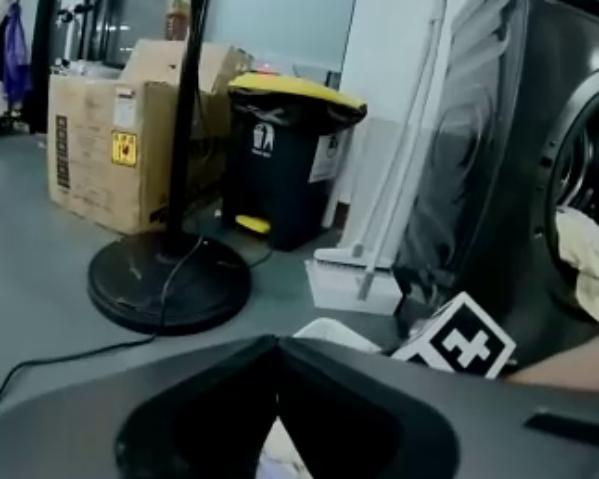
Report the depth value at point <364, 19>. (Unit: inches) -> roughly 34.5 in
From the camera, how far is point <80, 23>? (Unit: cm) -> roughly 131.5 cm
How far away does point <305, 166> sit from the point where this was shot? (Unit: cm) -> roughly 84.3 cm
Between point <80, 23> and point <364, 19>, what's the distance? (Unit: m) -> roughly 2.052 m
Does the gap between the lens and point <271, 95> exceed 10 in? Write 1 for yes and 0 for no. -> 1
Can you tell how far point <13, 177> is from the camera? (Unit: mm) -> roughly 931 mm
